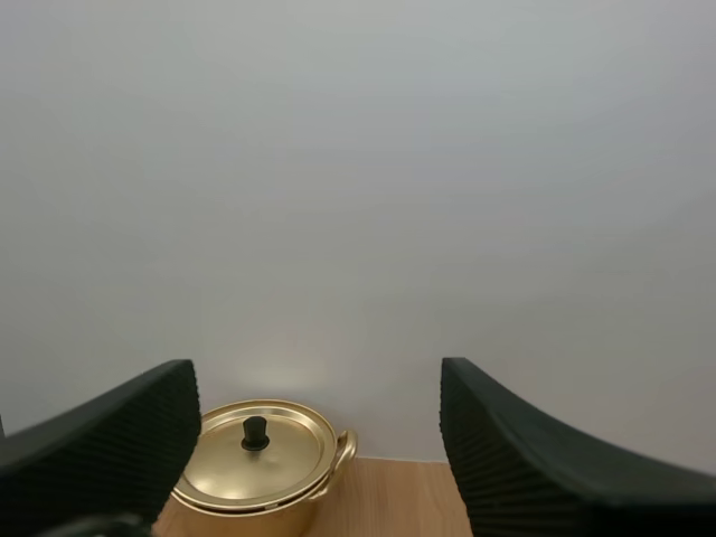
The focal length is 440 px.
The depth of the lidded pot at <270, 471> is 400 millimeters.
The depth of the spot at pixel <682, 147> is 437 millimeters.
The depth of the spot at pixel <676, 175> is 444 millimeters.
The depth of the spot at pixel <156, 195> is 469 millimeters.
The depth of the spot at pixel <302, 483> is 385 millimeters.
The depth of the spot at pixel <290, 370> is 516 millimeters.
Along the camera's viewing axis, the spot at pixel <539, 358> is 498 millimeters out.
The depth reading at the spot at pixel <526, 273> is 474 millimeters.
